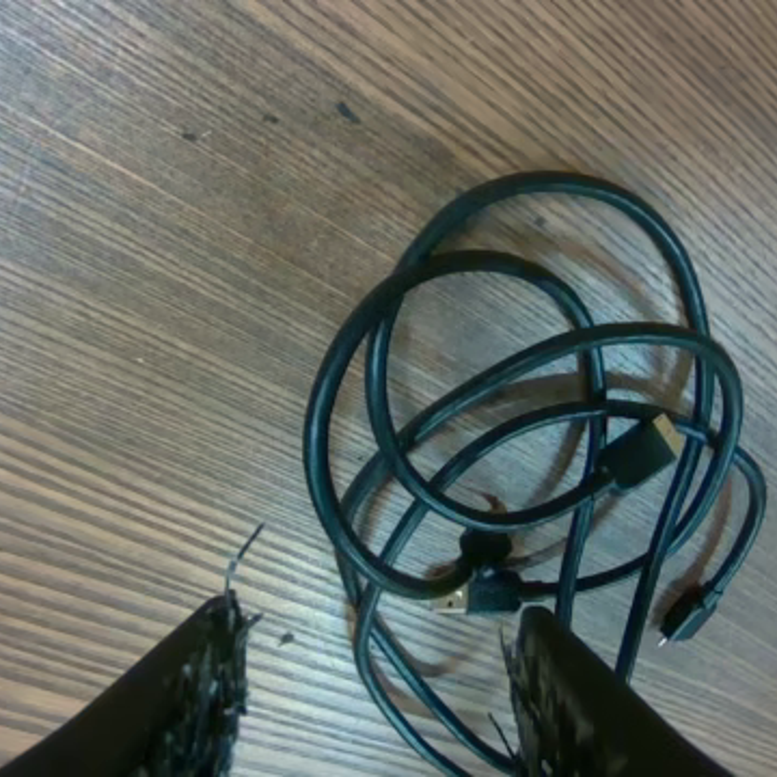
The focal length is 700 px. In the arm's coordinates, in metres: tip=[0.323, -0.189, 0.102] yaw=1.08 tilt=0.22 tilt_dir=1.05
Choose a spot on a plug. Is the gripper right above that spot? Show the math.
Plug: at (696, 605)
Where the gripper would land: (296, 333)
Error right in the image ≈ 0.152 m
Error up in the image ≈ -0.125 m
Image right, in the arm's axes = (cos(yaw), sin(yaw)) = (cos(1.08), sin(1.08)) = (0.471, 0.882)
Image up, in the arm's axes = (-sin(yaw), cos(yaw)) = (-0.882, 0.471)
Move = error right * image right + error up * image up = 0.152 * (0.471, 0.882) + (-0.125) * (-0.882, 0.471) = (0.182, 0.075) m
Target = tip + move = (0.323, -0.189) + (0.182, 0.075) = (0.505, -0.114) m
Distance to move = sqrt(0.182^2 + 0.075^2) = 0.197 m
Lined up (within 0.02 m)? 0.197 >= 0.02, so no
